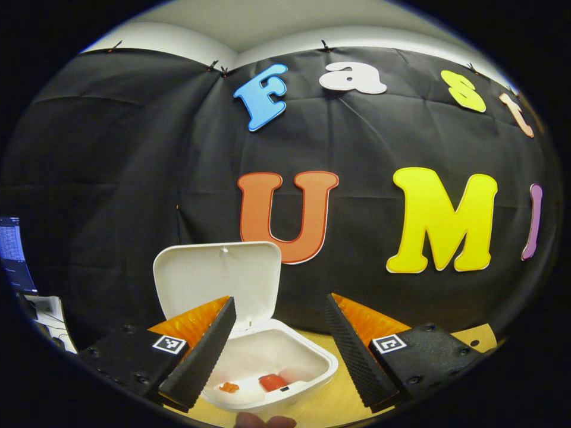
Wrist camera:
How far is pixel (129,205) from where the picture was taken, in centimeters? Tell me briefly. Depth: 51.8 centimetres.
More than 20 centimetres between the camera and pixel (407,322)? yes
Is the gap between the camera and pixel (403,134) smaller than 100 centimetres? yes
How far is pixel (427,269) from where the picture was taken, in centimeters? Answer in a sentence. The camera is 37.5 centimetres from pixel (427,269).
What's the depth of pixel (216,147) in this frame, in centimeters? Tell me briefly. 63.1 centimetres or so.
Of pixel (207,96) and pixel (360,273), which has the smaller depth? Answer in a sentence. Pixel (360,273) is nearer the lens.
